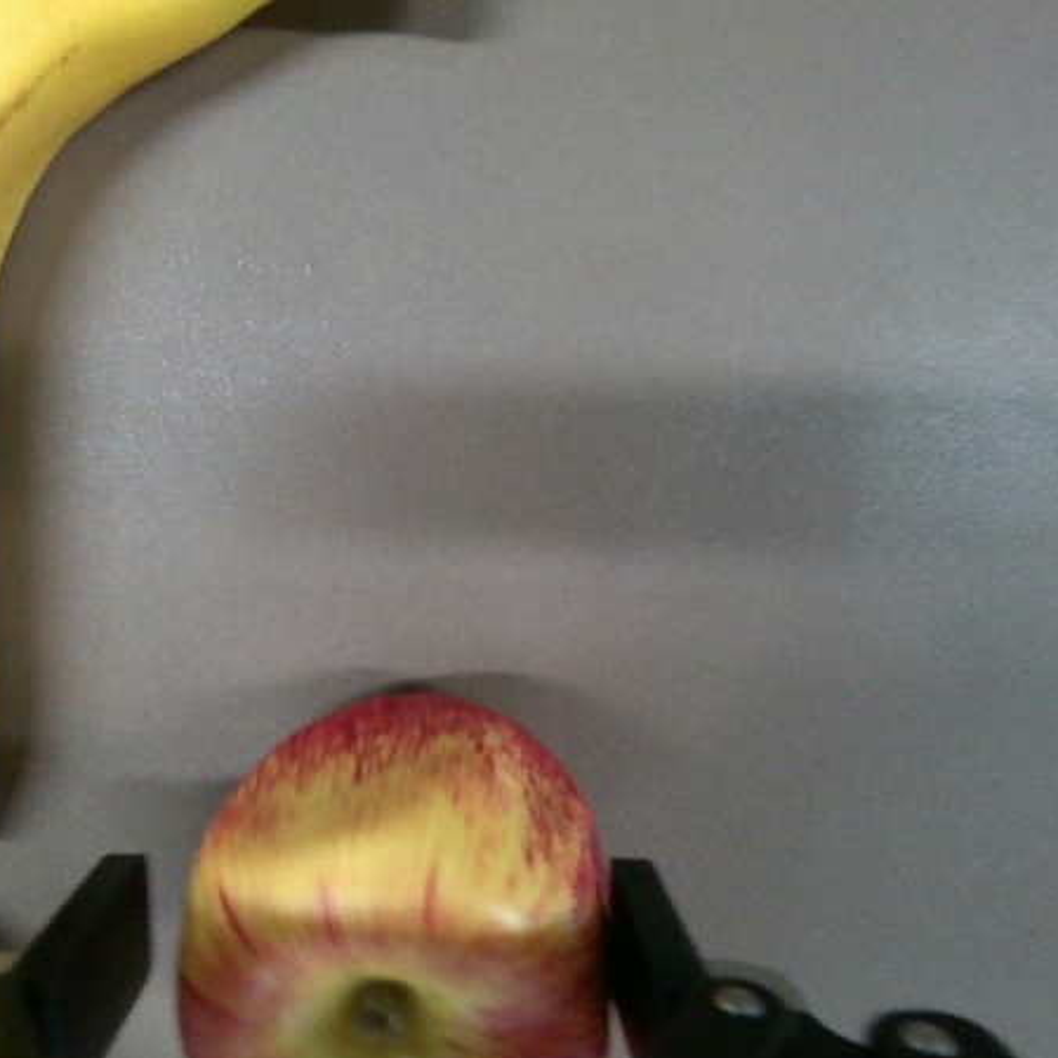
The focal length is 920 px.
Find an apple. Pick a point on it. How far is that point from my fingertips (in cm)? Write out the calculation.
Where the fingertips would meet: at (376, 920), depth ≈ 16.4 cm
Apple: at (392, 936), depth ≈ 12.0 cm
Ahead = object depth - fingertip depth = 12.0 - 16.4 = -4.4 cm
Right of the fingertips ≈ 0.5 cm
Down from the fingertips ≈ -1.5 cm
Straight-line distance = √(ahead² + right² + down²) = √((-4.4)² + 0.5² + (-1.5)²) = 4.7 cm
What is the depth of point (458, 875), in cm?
12.2
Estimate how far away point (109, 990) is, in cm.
13.6
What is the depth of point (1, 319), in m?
0.169
